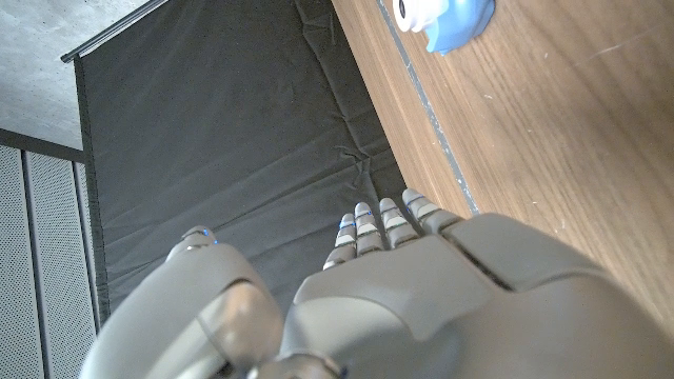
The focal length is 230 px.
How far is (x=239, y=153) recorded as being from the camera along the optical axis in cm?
62.6

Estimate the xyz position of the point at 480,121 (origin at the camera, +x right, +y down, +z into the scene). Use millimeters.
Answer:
(132, -60, 207)

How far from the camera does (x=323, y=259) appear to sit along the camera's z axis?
1.781ft

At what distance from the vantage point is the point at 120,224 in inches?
25.84

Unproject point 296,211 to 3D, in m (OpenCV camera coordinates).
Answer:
(-0.087, 0.034, 0.571)

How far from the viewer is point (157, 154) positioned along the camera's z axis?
674 mm

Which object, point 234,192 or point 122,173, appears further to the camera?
point 122,173

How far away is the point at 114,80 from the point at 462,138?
102.1 centimetres

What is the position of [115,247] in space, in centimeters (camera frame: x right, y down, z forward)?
(-59.8, 13.2, 64.7)

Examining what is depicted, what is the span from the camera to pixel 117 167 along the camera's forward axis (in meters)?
0.693

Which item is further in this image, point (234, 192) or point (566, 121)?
point (234, 192)

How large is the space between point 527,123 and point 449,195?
0.176 meters

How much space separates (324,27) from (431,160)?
1.669ft

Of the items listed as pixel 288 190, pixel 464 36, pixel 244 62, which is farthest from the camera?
pixel 244 62

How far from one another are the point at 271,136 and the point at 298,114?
0.090m

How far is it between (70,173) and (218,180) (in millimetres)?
1272

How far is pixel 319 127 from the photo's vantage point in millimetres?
596

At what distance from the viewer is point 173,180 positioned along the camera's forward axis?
650 millimetres

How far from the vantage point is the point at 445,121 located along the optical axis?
26.6 centimetres

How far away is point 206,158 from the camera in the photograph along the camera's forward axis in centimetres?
64.2

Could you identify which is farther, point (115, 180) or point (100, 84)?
point (100, 84)

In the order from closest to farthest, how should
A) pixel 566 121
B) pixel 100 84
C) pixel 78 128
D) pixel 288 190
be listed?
pixel 566 121 < pixel 288 190 < pixel 100 84 < pixel 78 128

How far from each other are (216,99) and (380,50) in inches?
19.55
